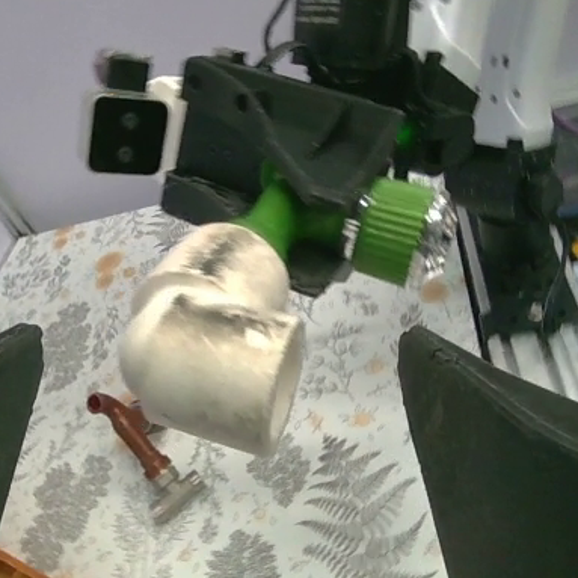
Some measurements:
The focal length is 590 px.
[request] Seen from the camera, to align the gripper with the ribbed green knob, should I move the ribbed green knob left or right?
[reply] left
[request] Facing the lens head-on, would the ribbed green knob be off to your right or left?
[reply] left
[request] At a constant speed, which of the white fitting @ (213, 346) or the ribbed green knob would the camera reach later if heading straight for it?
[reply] the ribbed green knob
